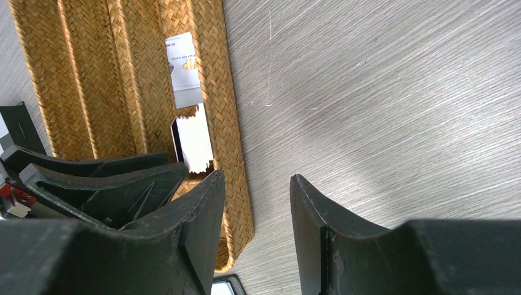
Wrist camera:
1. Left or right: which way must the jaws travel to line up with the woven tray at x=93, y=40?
left
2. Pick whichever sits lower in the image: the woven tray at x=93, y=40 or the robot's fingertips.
the robot's fingertips
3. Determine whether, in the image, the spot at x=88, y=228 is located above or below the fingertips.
below
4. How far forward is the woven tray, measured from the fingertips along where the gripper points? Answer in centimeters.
22.4
